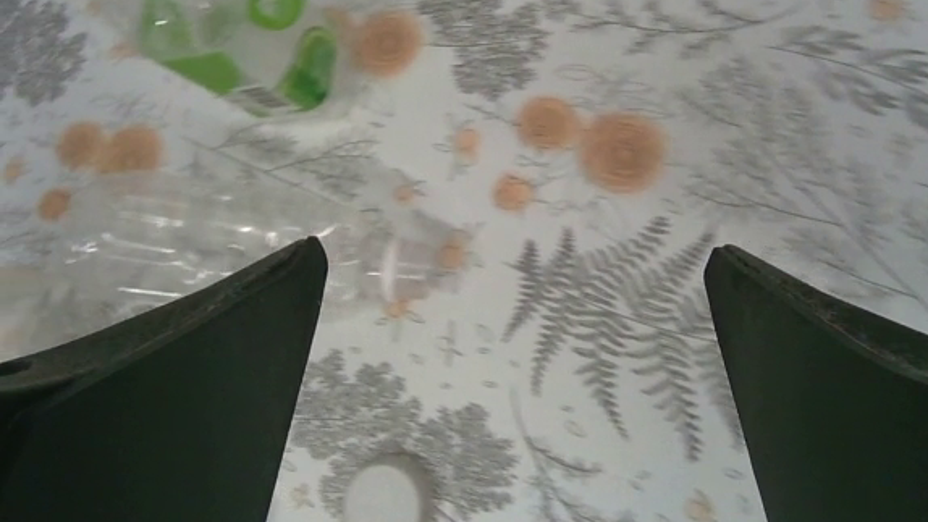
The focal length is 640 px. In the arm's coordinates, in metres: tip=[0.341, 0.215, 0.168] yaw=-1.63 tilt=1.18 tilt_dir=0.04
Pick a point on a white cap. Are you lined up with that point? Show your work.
White cap: pixel (390, 492)
Spot straight below the gripper: (598, 311)
Gap right in the image ≈ -0.099 m
Gap up in the image ≈ -0.081 m
Image right, in the arm's axes = (cos(yaw), sin(yaw)) = (cos(-1.63), sin(-1.63)) = (-0.059, -0.998)
Image up, in the arm's axes = (-sin(yaw), cos(yaw)) = (0.998, -0.059)
Move = gap right × image right + gap up × image up = -0.099 × (-0.059, -0.998) + (-0.081) × (0.998, -0.059) = (-0.075, 0.104) m
Target = tip + move = (0.341, 0.215) + (-0.075, 0.104) = (0.266, 0.319) m
Distance to move = √((-0.075)² + 0.104²) = 0.128 m
Lined up (within 0.02 m)? 0.128 ≥ 0.02, so no
